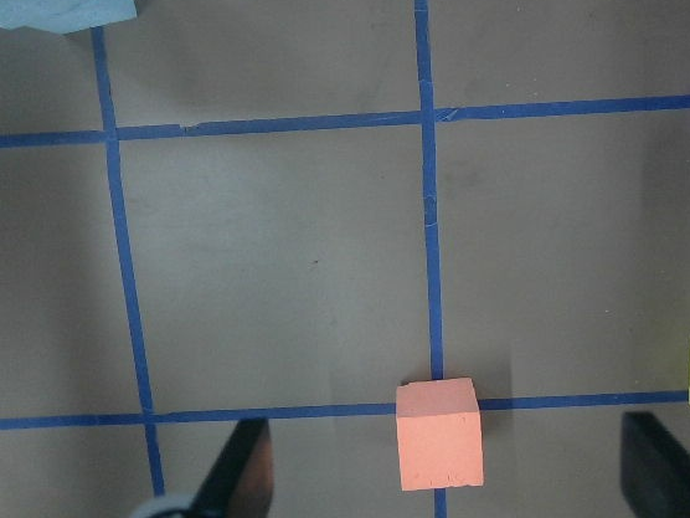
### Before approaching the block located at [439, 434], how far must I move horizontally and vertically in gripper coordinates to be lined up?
0.7 inches to the right, 5.0 inches down

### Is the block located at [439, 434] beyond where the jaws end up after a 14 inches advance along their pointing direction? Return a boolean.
False

